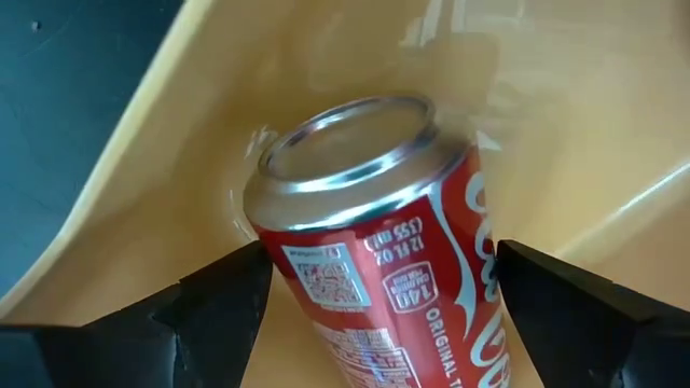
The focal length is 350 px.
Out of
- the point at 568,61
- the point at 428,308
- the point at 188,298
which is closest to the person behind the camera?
the point at 188,298

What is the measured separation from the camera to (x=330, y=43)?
107 mm

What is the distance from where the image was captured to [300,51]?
4.23 inches

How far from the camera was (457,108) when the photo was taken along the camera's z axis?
4.75 inches

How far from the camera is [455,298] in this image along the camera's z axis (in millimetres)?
91

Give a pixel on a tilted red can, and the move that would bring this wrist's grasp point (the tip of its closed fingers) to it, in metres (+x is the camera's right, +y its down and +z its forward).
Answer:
[376, 216], offset (-0.005, -0.014, -0.033)

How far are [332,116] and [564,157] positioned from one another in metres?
0.093

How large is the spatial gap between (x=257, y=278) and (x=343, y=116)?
0.052m

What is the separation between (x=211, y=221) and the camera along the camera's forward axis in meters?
0.131

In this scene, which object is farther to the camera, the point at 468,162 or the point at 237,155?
the point at 237,155

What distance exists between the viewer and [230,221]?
13.5 cm

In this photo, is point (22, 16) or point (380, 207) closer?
point (380, 207)

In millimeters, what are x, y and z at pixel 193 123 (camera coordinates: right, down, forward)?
(-49, -22, 109)

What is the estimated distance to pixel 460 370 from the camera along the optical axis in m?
0.100

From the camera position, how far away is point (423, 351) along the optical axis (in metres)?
0.093

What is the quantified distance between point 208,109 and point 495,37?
0.093m

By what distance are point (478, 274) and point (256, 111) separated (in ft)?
0.278

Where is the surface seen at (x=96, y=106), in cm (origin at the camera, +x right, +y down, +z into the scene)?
(-8.2, -2.9, 11.2)
